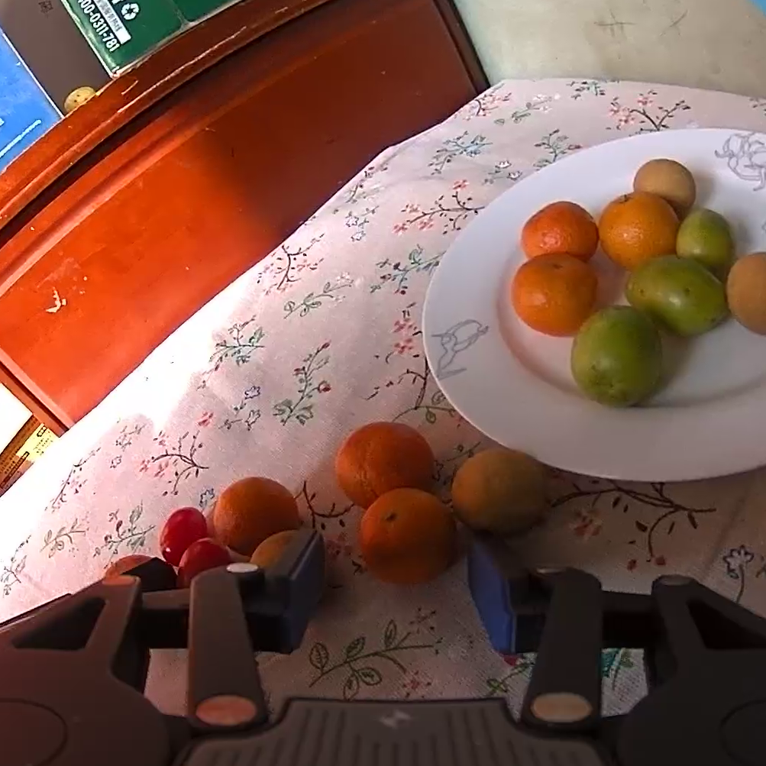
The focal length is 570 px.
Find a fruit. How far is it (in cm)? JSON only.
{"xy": [382, 456], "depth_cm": 18.5}
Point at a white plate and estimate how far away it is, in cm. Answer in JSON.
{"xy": [742, 401], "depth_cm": 14.8}
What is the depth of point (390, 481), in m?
0.183
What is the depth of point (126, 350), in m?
0.380
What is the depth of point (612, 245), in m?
0.202
